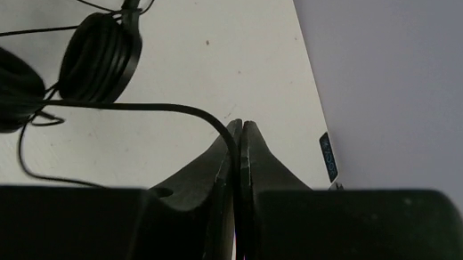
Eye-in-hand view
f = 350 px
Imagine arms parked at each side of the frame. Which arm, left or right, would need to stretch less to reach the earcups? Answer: left
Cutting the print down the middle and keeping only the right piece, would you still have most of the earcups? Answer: no
